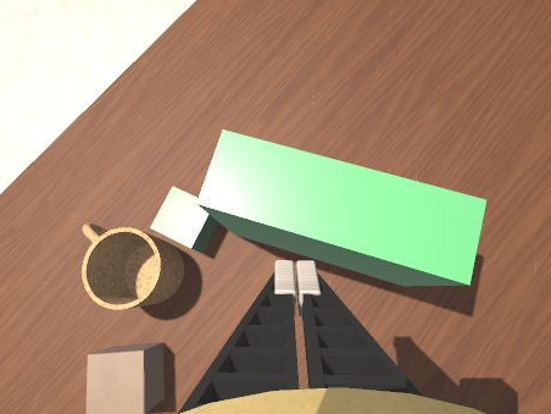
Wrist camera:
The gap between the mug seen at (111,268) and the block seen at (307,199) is 67 mm.
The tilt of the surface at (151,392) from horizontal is 90°.
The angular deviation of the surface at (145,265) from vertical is 90°.
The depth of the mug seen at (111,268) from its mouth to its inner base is 83 mm.
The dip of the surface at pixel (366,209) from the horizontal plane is 0°.
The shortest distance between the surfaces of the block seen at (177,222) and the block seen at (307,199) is 21 mm.
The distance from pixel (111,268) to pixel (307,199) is 265 mm.
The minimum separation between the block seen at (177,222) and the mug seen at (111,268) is 6 mm.
